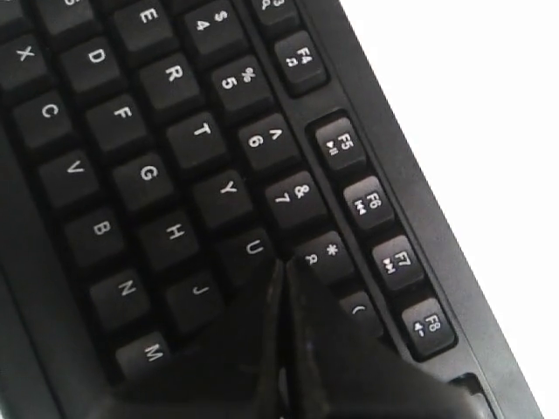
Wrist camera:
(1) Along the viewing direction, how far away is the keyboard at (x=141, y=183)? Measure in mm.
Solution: 125 millimeters
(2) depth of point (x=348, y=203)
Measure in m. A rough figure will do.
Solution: 0.12 meters
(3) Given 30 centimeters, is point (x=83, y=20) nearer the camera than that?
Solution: yep
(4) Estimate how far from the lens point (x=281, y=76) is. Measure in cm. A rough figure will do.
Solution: 13 centimeters
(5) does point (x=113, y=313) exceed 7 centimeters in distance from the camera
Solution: yep
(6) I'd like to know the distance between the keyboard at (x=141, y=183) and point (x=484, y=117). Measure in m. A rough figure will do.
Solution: 0.12 meters
